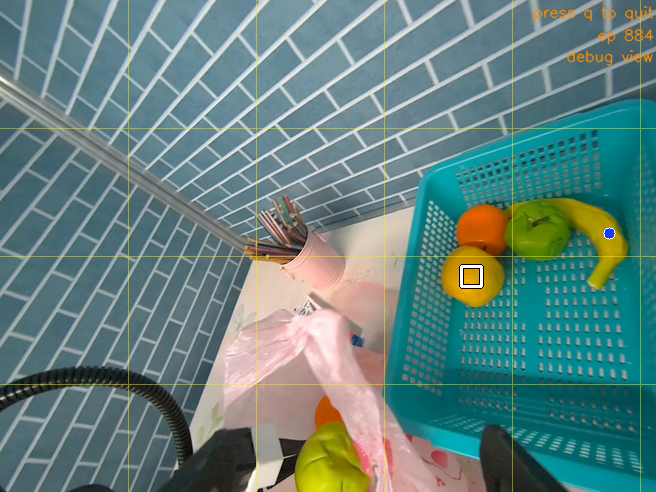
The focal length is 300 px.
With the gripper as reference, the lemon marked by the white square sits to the right.
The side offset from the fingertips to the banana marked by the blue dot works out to 0.299 m right.
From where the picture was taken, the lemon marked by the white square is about 0.375 m away.
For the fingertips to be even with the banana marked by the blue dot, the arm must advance 0.260 m.
